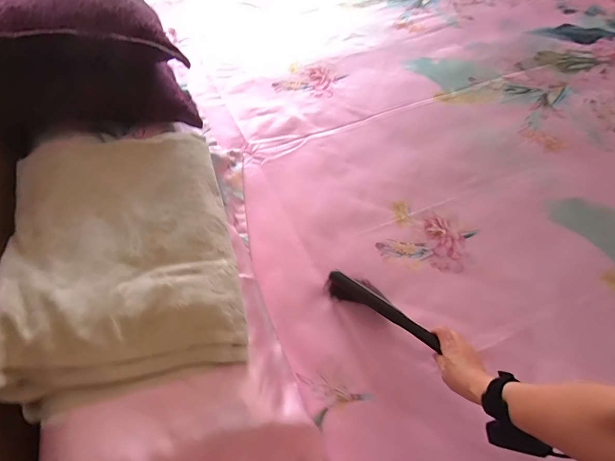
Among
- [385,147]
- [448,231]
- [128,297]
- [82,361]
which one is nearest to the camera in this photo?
[82,361]

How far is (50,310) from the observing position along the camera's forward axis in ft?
1.560

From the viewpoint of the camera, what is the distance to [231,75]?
3.455 ft

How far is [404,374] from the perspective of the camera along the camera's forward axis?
65.9 centimetres

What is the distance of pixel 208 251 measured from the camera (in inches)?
24.78

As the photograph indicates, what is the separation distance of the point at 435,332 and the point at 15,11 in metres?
0.955

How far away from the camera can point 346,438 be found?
23.75 inches

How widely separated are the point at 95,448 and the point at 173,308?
208mm

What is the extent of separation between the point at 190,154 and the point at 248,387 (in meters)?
0.464

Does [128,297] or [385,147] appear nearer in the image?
[128,297]

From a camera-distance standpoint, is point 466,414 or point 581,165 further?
point 581,165

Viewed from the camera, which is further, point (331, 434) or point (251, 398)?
point (331, 434)

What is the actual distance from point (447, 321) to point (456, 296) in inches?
2.35

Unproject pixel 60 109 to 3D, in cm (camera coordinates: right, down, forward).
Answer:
(-52.7, -25.8, 70.5)

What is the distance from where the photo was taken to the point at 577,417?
15.42 inches

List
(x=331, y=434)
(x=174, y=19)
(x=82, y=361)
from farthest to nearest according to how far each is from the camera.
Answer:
1. (x=174, y=19)
2. (x=331, y=434)
3. (x=82, y=361)

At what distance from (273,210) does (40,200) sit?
46.4 cm

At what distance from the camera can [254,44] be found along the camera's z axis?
1319 mm

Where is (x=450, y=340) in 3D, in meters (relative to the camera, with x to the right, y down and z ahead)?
(0.224, 0.175, 0.592)

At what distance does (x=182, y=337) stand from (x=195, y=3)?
1.211 m

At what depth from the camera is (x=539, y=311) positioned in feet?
2.430

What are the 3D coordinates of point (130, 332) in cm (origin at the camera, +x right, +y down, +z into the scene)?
(-27.0, 15.5, 51.6)

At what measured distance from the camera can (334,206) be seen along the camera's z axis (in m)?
0.839
